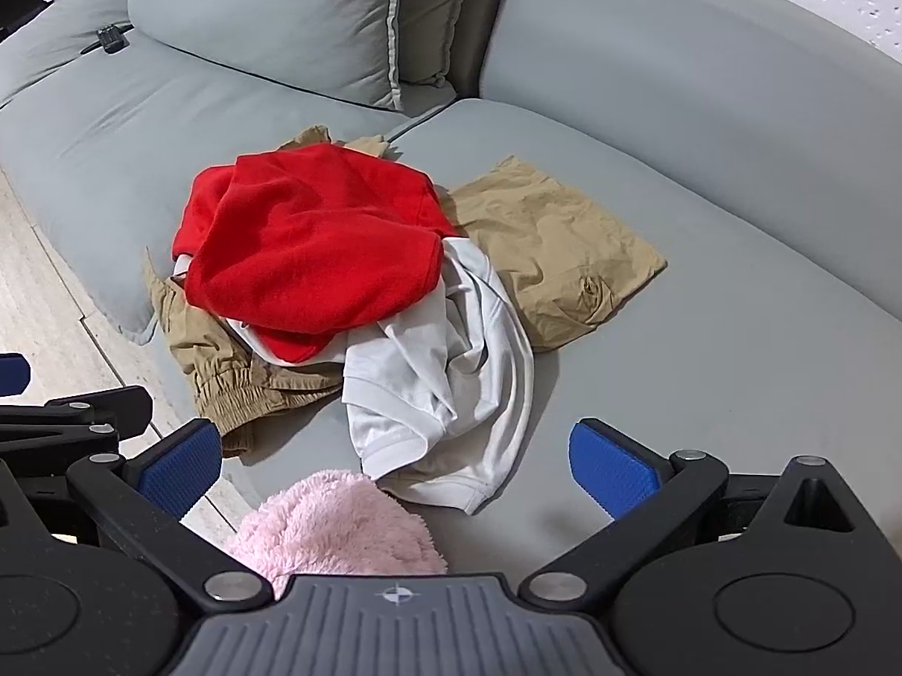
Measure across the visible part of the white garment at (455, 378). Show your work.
Real span ≈ 17.1 cm
Edges: (362, 463), (519, 321)
Apparent span = √((519 − 362)² + (463 − 321)²) = 212 px
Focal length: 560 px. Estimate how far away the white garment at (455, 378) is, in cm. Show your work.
Depth = focal length × real span / apparent span = 560 × 17.1 / 212 = 45.2 cm
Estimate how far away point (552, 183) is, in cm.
64.1
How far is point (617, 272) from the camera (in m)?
0.531
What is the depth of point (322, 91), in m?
0.836
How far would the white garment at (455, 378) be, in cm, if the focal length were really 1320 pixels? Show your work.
Depth = focal length × real span / apparent span = 1320 × 17.1 / 212 = 106.5 cm
